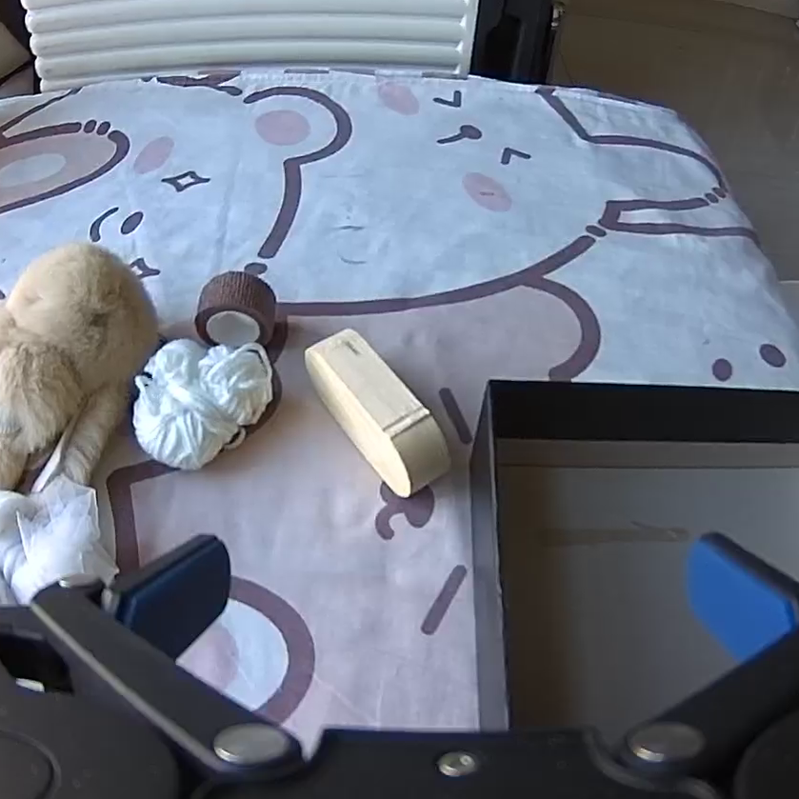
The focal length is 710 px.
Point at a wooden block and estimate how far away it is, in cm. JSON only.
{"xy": [380, 410], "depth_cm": 32.3}
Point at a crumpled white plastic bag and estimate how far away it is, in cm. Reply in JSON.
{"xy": [42, 529], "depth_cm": 27.0}
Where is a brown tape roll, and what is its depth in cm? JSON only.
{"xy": [237, 310], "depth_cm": 36.4}
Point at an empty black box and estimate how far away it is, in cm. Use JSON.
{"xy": [680, 506], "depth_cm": 35.1}
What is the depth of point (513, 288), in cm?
44.3
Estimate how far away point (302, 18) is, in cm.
55.3
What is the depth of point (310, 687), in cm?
28.0
